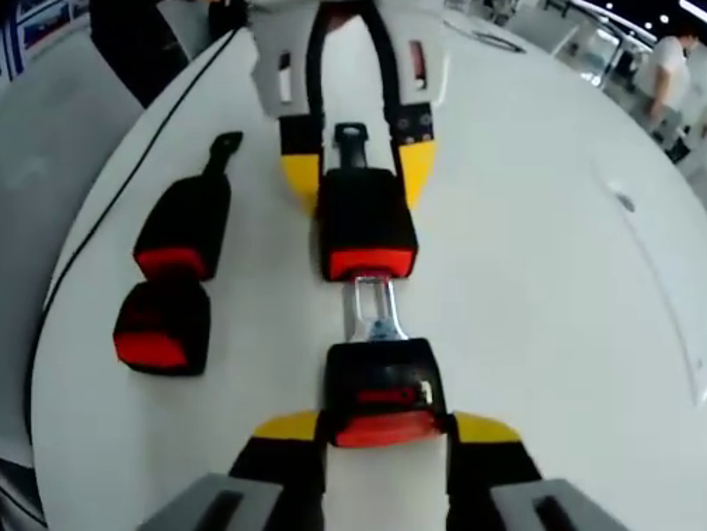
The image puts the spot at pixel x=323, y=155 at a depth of 6.3 inches.
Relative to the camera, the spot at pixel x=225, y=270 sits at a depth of 6.7 inches.
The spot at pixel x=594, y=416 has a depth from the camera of 4.9 inches.
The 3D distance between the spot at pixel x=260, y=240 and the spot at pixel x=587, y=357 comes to 9.1 inches.
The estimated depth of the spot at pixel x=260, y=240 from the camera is 7.2 inches.
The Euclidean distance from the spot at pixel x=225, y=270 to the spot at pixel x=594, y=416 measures 10.0 inches.
